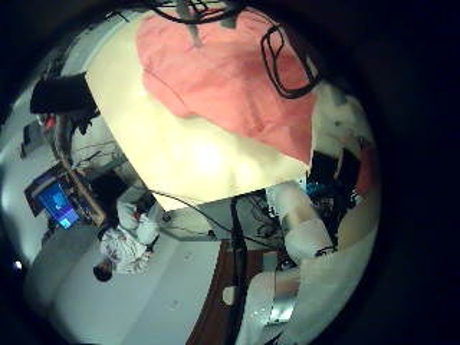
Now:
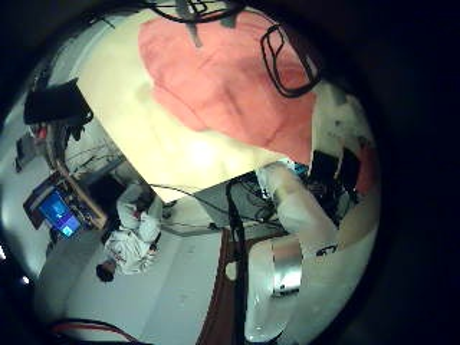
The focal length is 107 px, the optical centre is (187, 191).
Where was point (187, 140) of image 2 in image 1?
[194, 147]
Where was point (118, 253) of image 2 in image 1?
[114, 252]
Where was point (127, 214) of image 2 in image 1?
[126, 214]
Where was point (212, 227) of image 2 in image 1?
[210, 235]
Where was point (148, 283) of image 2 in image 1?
[141, 285]
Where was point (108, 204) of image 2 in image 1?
[108, 202]
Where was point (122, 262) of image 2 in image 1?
[117, 261]
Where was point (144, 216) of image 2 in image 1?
[143, 217]
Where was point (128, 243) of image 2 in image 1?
[125, 243]
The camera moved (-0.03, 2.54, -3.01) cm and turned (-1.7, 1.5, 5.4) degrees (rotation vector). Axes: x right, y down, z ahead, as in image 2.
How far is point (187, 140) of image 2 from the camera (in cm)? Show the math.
Match in image 1: (194, 147)
Lens distortion: small
With the camera's turn undone = (194, 147) rotated by (1.7, -1.5, -5.4) degrees = (187, 143)
Disparity in y = 143 - 140 = 3 px, too small to triangulate
Depth ≈ 27.8 cm
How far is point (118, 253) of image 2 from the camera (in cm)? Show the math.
Match in image 1: (114, 252)
Lens distortion: too large to triangulate
Depth ≈ 107.5 cm
